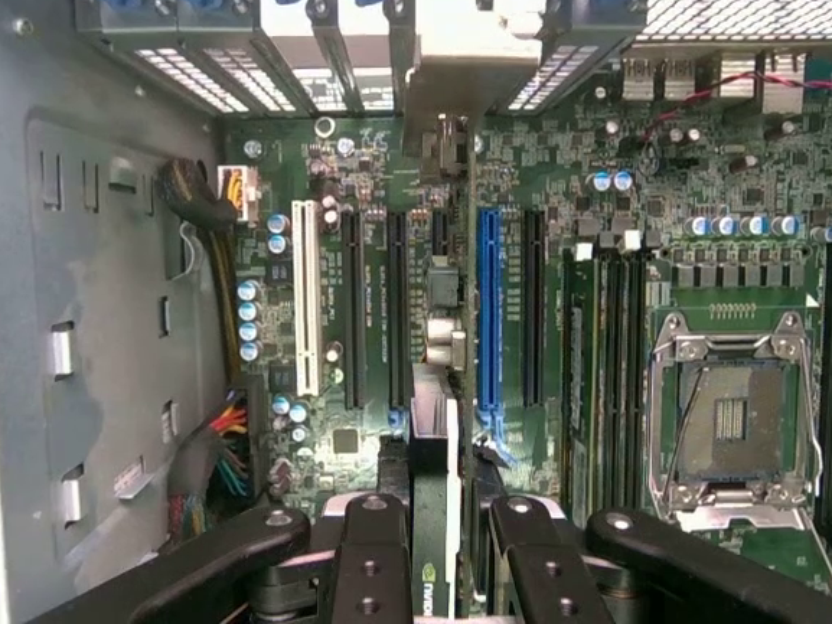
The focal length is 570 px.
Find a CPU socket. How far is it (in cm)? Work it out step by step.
Pixel: (733, 443)
Edge pixels: (732, 334), (734, 518)
Apparent size = sqrt((734 - 732)**2 + (518 - 334)**2) = 184 px
Actual size ~ 8.6 cm
Distance from the camera = focal length * actual size / apparent size = 570 * 8.6 / 184 = 26.6 cm
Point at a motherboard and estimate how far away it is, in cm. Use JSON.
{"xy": [662, 260], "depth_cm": 26.2}
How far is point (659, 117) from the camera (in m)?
0.23
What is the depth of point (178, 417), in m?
0.21
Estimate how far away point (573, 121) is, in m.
0.26
